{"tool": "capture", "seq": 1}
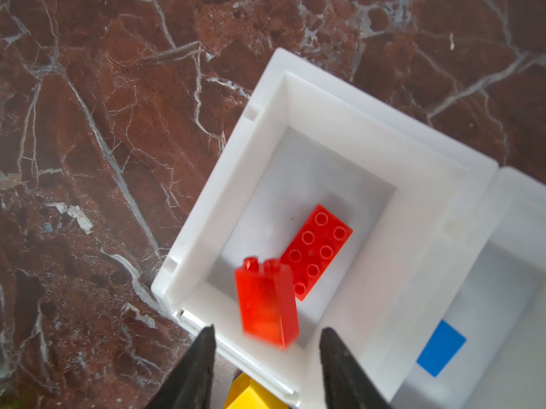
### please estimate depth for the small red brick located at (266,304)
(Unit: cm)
12.8 cm.

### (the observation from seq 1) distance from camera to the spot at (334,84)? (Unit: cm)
11.6 cm.

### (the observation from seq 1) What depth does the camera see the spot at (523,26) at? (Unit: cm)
18.2 cm.

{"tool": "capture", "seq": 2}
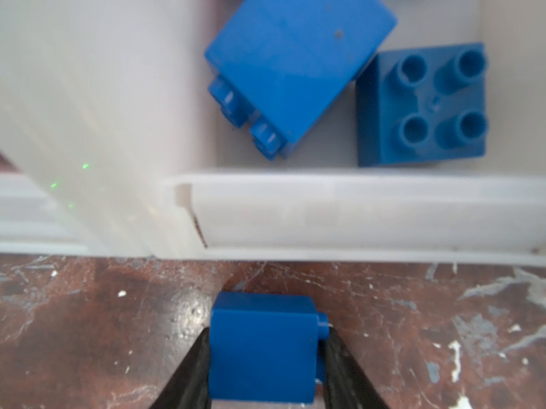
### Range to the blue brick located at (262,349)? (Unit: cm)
8.2 cm.

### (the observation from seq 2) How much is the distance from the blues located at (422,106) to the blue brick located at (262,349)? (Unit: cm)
9.0 cm.

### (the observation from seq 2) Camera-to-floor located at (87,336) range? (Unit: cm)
9.7 cm.

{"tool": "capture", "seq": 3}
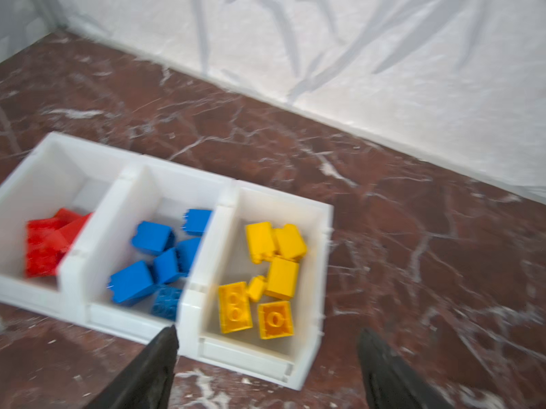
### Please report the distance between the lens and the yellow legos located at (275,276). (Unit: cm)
27.5 cm.

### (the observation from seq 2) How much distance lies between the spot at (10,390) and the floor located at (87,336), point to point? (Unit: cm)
4.4 cm.

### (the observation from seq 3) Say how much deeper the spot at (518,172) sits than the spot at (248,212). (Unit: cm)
12.8 cm.

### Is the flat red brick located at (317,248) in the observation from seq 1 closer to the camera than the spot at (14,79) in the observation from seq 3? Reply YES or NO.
YES.

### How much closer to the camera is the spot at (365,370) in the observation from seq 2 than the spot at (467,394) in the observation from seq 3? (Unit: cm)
17.7 cm.

